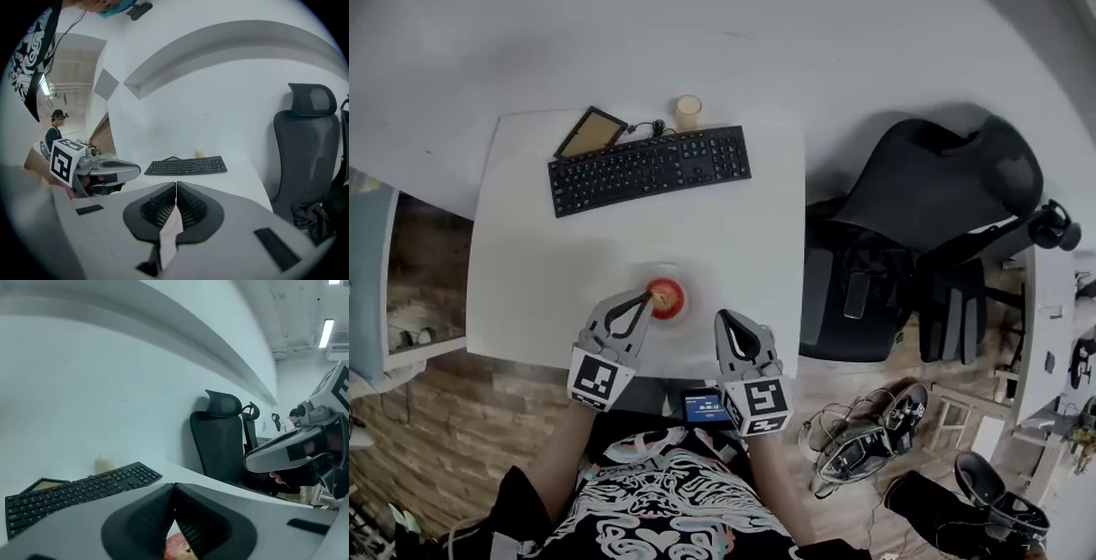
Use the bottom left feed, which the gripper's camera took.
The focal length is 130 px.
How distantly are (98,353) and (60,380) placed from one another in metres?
0.18

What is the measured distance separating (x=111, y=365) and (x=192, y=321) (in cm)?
49.7

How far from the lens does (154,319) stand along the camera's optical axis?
1.870 ft

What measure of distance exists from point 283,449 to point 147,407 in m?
0.53

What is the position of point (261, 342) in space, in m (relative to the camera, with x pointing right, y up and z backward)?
(1.589, 1.427, -1.851)

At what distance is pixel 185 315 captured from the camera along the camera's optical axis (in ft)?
1.81

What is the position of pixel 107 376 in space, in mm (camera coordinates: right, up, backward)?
(-262, 173, -453)

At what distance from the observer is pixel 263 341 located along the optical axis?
2141 mm

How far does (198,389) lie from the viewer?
0.83 metres

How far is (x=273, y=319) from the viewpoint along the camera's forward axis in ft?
6.65

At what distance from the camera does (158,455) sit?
62.4cm

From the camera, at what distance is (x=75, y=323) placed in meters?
0.34

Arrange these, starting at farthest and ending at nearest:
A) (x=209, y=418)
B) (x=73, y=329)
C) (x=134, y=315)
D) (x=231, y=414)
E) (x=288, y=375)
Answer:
1. (x=288, y=375)
2. (x=231, y=414)
3. (x=209, y=418)
4. (x=134, y=315)
5. (x=73, y=329)

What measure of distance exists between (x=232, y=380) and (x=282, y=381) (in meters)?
4.02

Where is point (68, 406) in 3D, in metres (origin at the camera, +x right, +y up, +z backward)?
(-0.365, 0.048, -0.362)

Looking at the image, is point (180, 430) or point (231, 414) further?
point (231, 414)

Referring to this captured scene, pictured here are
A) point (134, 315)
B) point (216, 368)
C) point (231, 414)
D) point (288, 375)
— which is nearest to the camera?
point (134, 315)

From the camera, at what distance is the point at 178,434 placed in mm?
717

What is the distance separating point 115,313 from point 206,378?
70.2 cm

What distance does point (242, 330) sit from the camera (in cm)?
110.0

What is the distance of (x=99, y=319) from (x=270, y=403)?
4.16 metres

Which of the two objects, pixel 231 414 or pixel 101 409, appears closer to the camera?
pixel 101 409

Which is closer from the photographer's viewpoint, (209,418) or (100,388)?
(100,388)
